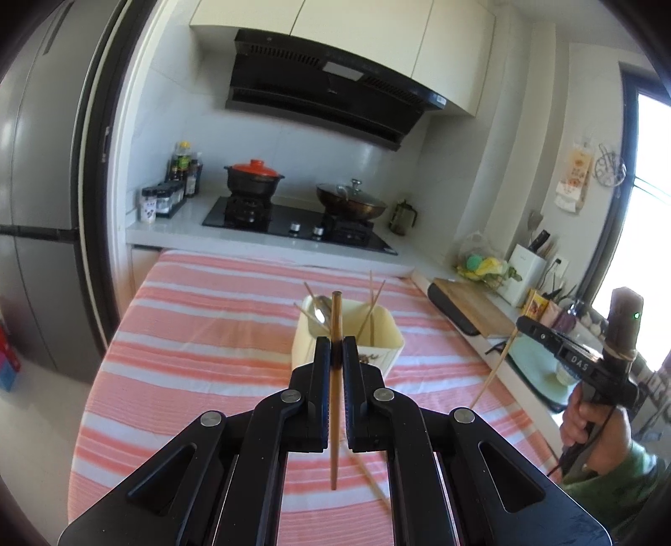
- is point (358,488) behind the cream holder at (388,336) depth-wise
Write 1 for yes and 0 for no.
- 0
- Depth estimate for point (279,59), please. Reply in plain English.
- 74.2 centimeters or so.
- Please determine how far apart the cream holder at (388,336) and point (418,77) are. Reply in plain English.
- I'd say 99.9 centimeters.
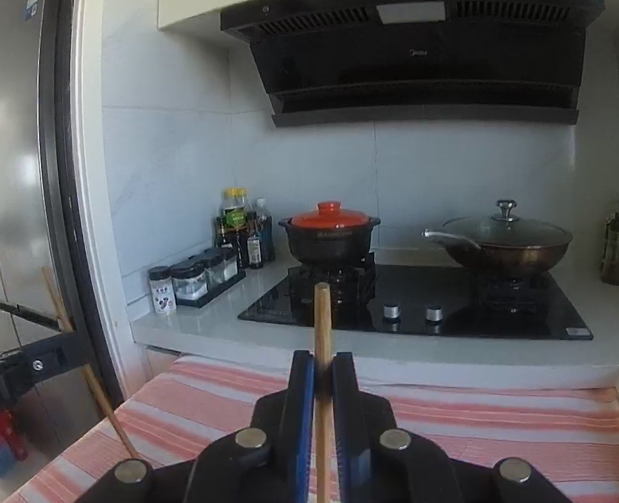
- is point (39,428) behind point (556,118) depth-wise
Write 1 for yes and 0 for no.
- 1
- Depth estimate for point (327,183), please. Reply in plain English.
- 120.3 centimeters or so.
- Please determine how far apart point (327,183) and point (39,428) are. Reply in plain English.
- I'd say 150.6 centimeters.
